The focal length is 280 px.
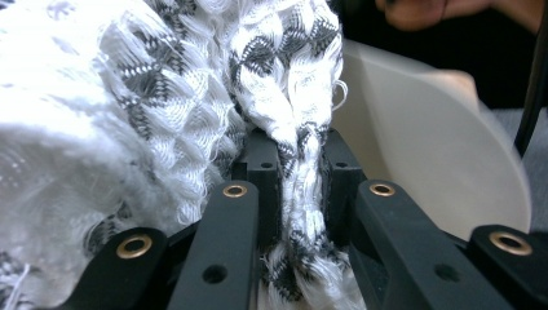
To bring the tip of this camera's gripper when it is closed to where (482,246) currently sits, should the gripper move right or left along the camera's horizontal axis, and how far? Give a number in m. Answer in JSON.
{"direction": "right", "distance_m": 0.034}

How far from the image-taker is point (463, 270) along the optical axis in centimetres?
4.9

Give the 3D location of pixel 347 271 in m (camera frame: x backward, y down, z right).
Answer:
(-0.085, 0.035, 0.022)

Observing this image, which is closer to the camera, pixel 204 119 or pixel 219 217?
pixel 219 217

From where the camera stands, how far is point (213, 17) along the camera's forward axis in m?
0.091

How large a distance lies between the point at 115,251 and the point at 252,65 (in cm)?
6.5

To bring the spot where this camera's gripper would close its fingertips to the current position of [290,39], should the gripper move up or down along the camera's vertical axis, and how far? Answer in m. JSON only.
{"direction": "up", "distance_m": 0.041}

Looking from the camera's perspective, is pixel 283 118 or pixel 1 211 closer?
pixel 1 211

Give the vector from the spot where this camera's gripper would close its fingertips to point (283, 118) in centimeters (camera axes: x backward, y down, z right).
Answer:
(2.0, -1.4, -0.7)

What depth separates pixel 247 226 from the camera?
0.062 m

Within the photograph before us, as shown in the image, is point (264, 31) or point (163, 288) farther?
point (264, 31)

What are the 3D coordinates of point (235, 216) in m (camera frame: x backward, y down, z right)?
(-0.065, 0.014, -0.009)

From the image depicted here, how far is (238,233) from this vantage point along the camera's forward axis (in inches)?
2.38

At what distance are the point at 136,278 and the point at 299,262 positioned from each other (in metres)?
0.046

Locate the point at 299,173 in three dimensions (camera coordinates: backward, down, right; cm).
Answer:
(-8.8, 0.6, 0.8)

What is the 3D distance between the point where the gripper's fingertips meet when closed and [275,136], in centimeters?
2.4

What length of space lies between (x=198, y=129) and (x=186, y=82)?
0.049 feet

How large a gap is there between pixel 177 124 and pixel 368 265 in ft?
0.219

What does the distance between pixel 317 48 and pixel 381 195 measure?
2.18 inches

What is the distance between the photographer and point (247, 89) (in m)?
0.092

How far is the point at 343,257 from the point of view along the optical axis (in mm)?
86

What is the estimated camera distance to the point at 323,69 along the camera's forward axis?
0.098m

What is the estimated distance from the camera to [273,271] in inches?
3.53

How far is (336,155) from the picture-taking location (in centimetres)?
8.6
